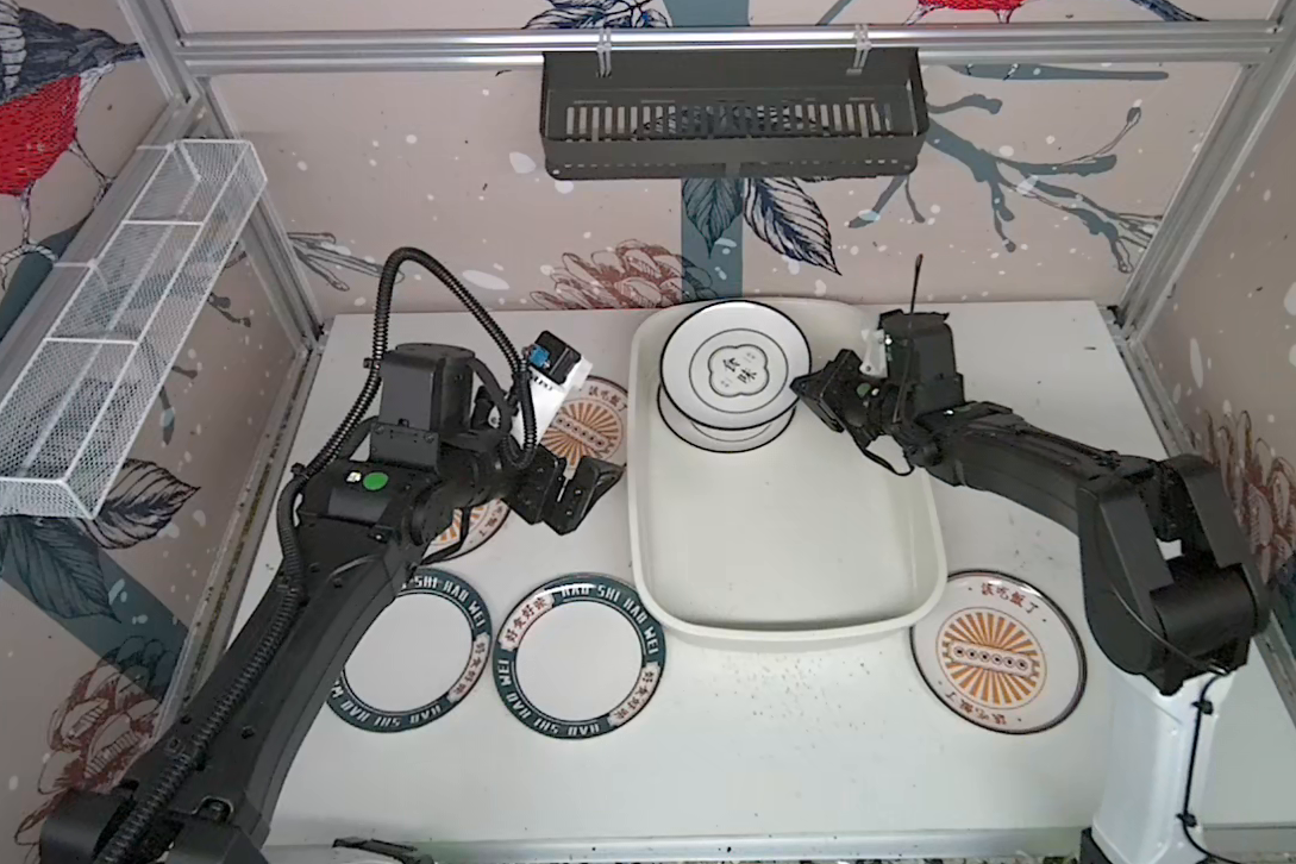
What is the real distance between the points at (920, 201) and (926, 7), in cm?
26.4
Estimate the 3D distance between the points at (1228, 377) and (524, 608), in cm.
91.8
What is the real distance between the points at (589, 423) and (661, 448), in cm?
10.2
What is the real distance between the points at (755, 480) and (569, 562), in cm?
24.4
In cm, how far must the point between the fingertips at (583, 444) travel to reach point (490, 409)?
10.7
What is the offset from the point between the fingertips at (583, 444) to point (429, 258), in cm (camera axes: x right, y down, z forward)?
-10.0, -14.8, -14.9
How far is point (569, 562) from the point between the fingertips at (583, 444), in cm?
24.3
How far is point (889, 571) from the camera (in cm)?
97.2
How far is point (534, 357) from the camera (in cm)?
67.3
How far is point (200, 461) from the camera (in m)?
1.009
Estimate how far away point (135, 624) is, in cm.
90.5
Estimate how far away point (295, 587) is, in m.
0.499
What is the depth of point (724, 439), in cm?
108.4
